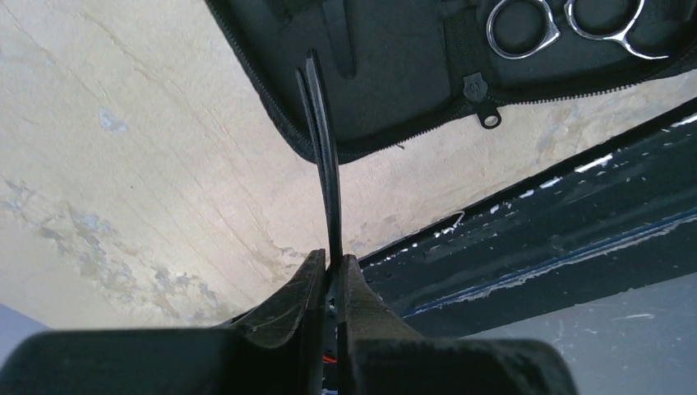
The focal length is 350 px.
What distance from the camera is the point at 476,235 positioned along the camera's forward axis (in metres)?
0.233

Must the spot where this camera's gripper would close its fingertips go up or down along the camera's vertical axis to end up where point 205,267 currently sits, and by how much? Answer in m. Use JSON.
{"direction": "down", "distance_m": 0.032}

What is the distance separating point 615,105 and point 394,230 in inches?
5.53

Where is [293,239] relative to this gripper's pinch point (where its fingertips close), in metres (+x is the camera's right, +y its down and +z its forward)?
(-0.037, 0.005, 0.115)

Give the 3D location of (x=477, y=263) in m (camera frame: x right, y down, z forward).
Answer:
(0.087, 0.044, 0.248)

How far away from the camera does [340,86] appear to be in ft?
0.578

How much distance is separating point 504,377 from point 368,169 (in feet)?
0.617

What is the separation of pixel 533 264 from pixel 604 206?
0.058 m

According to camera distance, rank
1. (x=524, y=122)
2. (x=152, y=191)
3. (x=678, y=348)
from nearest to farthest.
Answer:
(x=524, y=122) → (x=152, y=191) → (x=678, y=348)

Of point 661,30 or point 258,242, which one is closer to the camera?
point 661,30

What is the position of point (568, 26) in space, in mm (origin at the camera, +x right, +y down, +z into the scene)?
(90, -73, 147)

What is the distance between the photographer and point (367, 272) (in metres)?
0.270

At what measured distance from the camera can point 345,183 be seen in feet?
0.737

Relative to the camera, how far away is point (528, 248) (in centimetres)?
23.3

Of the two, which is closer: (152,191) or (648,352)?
(152,191)

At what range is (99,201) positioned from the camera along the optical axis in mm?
264

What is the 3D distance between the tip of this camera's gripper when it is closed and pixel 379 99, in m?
0.083

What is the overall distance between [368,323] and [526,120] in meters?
0.155

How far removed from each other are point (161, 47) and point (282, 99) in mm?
71

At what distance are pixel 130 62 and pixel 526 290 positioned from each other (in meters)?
0.290

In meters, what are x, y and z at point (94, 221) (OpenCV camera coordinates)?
(-0.208, 0.017, 0.280)

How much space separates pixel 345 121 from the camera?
0.615 ft

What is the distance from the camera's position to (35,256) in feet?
1.058

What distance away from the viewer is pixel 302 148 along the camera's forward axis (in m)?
0.201

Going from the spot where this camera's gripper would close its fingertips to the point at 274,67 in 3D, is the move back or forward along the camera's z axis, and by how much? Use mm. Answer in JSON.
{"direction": "forward", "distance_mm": 24}

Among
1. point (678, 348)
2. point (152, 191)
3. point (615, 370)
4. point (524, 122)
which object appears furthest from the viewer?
point (615, 370)

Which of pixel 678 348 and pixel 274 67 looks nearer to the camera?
pixel 274 67
